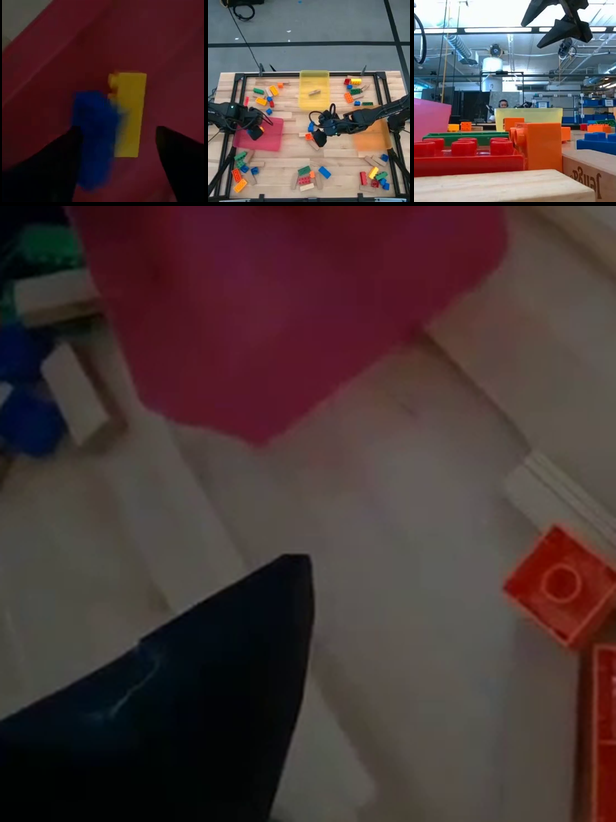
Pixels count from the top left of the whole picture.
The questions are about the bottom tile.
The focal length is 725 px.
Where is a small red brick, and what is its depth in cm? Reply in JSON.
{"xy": [568, 592], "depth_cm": 24.9}
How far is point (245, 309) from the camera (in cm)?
40.1
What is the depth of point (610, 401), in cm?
30.3
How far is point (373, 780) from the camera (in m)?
0.290
